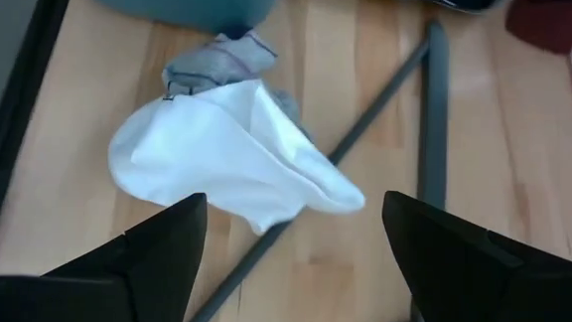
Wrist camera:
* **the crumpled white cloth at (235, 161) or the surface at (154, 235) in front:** the surface at (154, 235)
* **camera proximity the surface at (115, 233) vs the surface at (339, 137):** the surface at (115, 233)
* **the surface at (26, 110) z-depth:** 20.3 centimeters
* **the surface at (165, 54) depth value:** 23.6 centimeters
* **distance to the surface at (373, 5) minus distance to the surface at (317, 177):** 10.6 centimeters
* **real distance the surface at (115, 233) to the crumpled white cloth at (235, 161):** 8.7 centimeters
